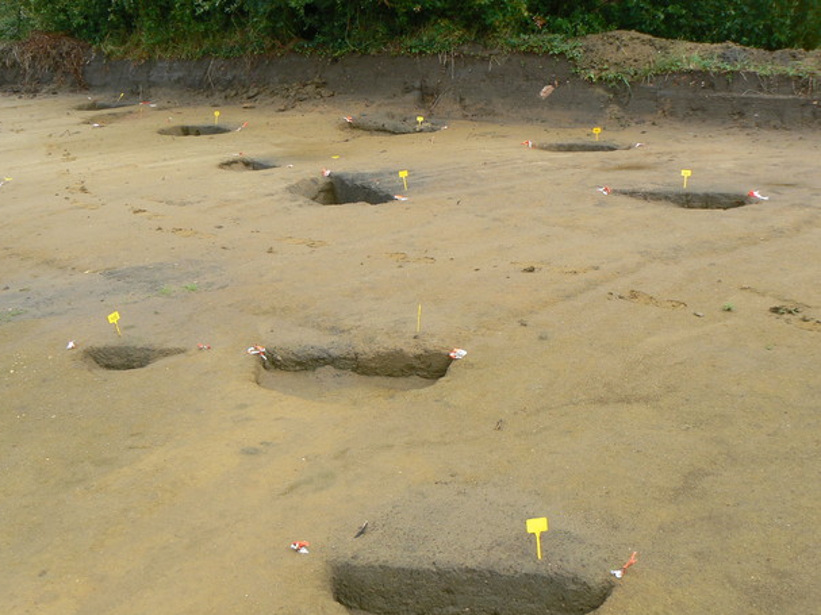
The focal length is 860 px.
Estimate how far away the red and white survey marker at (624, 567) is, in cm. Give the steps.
Opposite edges: (612, 575), (637, 553)
Physical span across the view ≈ 10.8 cm
Span in pixels = √((637 − 612)² + (575 − 553)²) = 33 px
Distance from the camera = focal length × physical span ÷ span in pixels = 860 × 10.8 ÷ 33 = 281.5 cm
